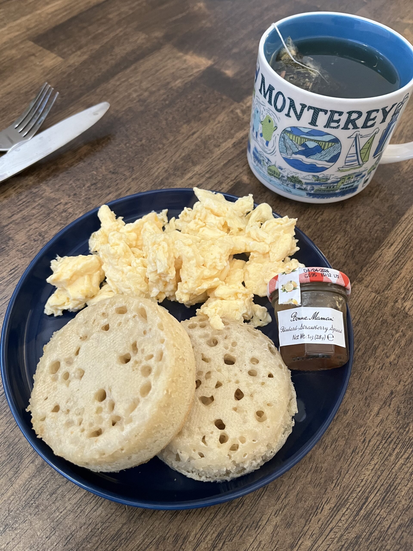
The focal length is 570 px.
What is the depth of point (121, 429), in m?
0.26
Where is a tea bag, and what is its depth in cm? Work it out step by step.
Position in the image: (301, 69)
Edge pixels: (275, 51), (330, 90)
Size in pixels = √((330 - 275)² + (90 - 51)²) = 67 px
Actual size ≈ 3.8 cm
Depth = focal length × actual size / size in pixels = 570 × 3.8 / 67 = 32.3 cm
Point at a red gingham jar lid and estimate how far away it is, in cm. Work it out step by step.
Position in the image: (315, 277)
Edge pixels: (268, 282), (347, 277)
Size in pixels = √((347 - 268)² + (282 - 277)²) = 79 px
Actual size ≈ 4.2 cm
Depth = focal length × actual size / size in pixels = 570 × 4.2 / 79 = 30.3 cm
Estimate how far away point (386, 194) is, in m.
0.40
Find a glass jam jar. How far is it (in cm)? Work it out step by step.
Position in the image: (312, 317)
Edge pixels: (306, 268), (317, 368)
Size in pixels = √((317 - 306)² + (368 - 268)²) = 101 px
Actual size ≈ 5.3 cm
Depth = focal length × actual size / size in pixels = 570 × 5.3 / 101 = 29.9 cm
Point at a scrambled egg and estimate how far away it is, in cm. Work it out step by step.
Position in the image: (183, 258)
Edge pixels: (49, 278), (296, 247)
Size in pixels = √((296 - 49)² + (278 - 247)²) = 249 px
Actual size ≈ 14.6 cm
Depth = focal length × actual size / size in pixels = 570 × 14.6 / 249 = 33.4 cm
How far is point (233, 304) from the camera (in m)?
0.32
